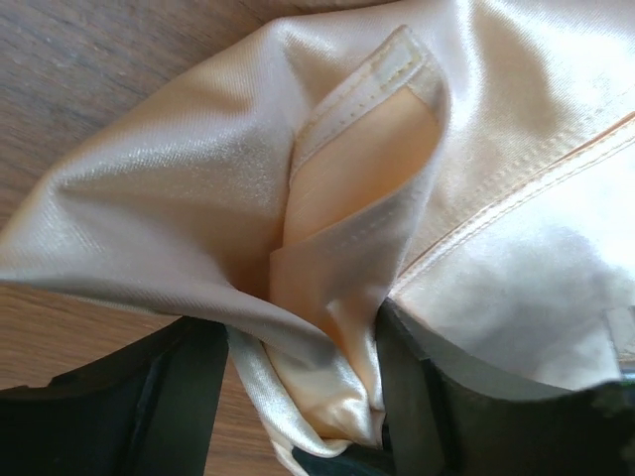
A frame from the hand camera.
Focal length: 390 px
<question>Determine whether the surface at (541,428) or the surface at (571,362) is closer to the camera.
[A] the surface at (541,428) [B] the surface at (571,362)</question>
<answer>[A] the surface at (541,428)</answer>
<question>What is the distance between the camera and the surface at (179,72)?
[A] 10.6 cm [B] 20.6 cm [C] 2.8 cm [D] 5.5 cm</question>
<answer>[A] 10.6 cm</answer>
<question>How much farther than the surface at (51,445) is the surface at (156,142) from the camera?
[A] 17.4 cm [B] 4.6 cm [C] 9.0 cm [D] 33.9 cm</question>
<answer>[B] 4.6 cm</answer>
